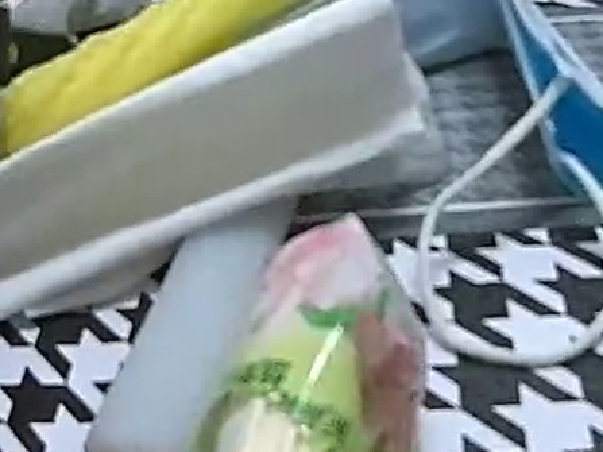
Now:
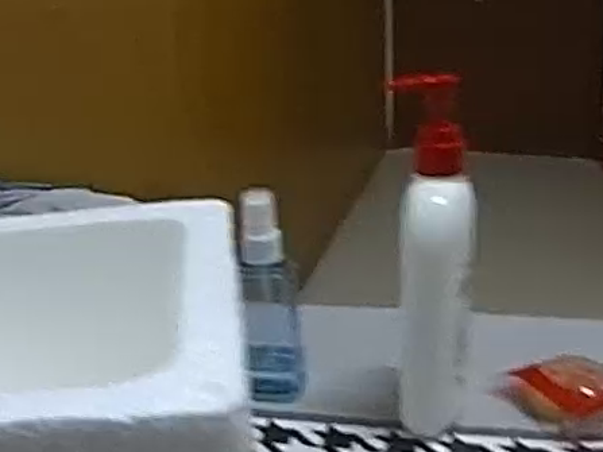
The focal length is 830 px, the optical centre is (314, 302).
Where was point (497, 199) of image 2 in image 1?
out of view
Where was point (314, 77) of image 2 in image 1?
out of view
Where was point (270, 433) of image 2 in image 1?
out of view
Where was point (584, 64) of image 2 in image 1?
out of view
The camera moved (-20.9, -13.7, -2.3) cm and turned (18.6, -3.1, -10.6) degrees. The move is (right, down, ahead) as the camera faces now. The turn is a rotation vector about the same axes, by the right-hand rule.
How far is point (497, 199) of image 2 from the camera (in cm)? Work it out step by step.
Match in image 1: out of view, so can't triangulate
Depth: about 329.9 cm
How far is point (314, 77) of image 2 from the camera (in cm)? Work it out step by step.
Match in image 1: out of view, so can't triangulate
Depth: about 252.7 cm
